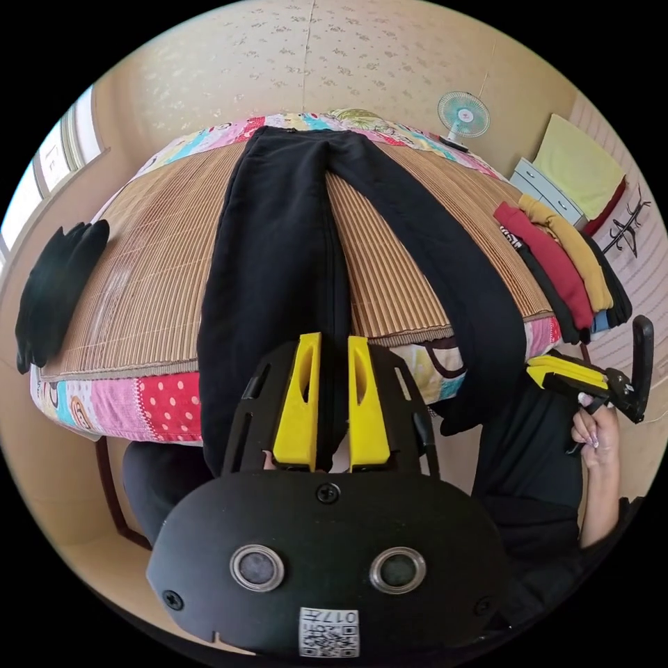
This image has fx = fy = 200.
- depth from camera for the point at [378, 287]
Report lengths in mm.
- around 235 mm
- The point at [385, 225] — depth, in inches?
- around 11.5 in
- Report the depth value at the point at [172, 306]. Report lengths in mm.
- around 204 mm
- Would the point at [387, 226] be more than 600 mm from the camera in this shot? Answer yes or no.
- no
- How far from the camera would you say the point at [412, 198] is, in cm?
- around 33.5 cm
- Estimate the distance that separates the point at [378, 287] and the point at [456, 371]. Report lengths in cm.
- around 14.9 cm
